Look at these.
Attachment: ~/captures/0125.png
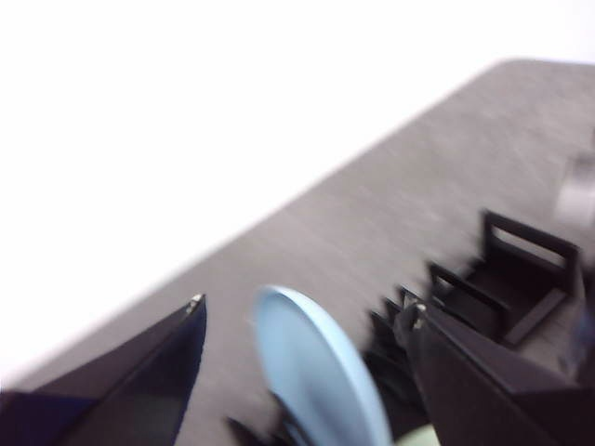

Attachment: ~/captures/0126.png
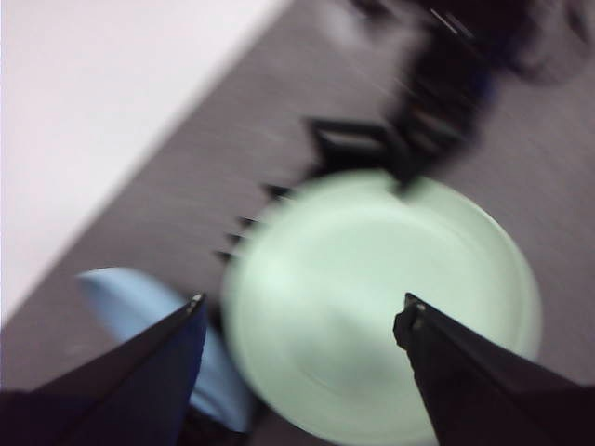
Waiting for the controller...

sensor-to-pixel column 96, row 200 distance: 29 in
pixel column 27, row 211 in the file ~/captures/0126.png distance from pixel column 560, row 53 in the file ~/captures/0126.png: 31 in
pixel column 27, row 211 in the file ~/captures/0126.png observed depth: 26 in
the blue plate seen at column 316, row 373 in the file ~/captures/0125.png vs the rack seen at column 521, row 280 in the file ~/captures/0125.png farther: the rack
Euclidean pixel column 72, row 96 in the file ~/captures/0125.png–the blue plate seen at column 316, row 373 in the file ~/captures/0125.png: 20 in
